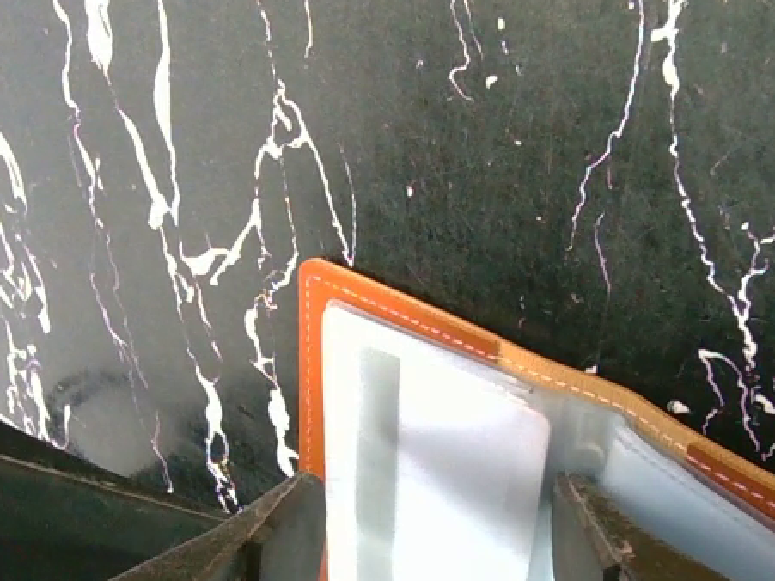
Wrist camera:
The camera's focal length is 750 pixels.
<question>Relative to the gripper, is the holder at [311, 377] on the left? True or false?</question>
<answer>true</answer>
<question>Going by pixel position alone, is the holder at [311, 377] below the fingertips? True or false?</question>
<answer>False.</answer>
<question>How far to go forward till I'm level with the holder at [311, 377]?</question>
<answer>Around 5 centimetres forward.</answer>
